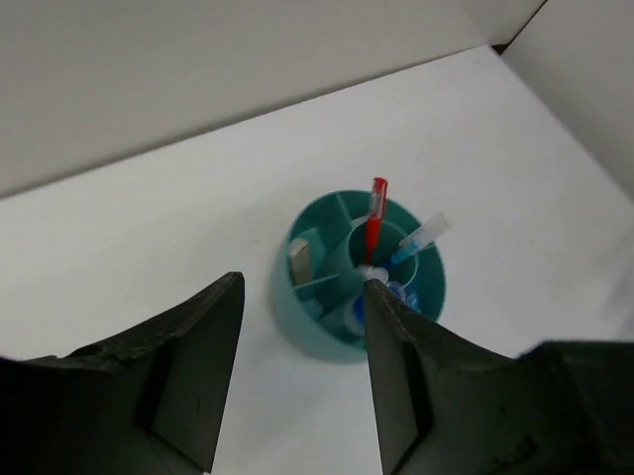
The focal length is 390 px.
[request] How far off is the red pen at pixel (375, 219) from whoever took this picture, in millimetres? A rough figure will do. Tell me briefly.
[reply] It's roughly 308 millimeters from the lens.
[request] Could you tell me how far apart the red pen at pixel (375, 219) and the blue-white pen at pixel (416, 240) really are, in millimetres? A rough figure will do. Tell me briefly.
[reply] Close to 37 millimeters.
[request] what is distance of the blue-white pen at pixel (416, 240) to the camera
Answer in millimetres. A rough figure will do. Tell me briefly.
[reply] The depth is 309 millimeters.
[request] How far back from the lens is the surface at (473, 314), in millimetres? A rough figure will do. Tell me briefly.
[reply] About 456 millimeters.
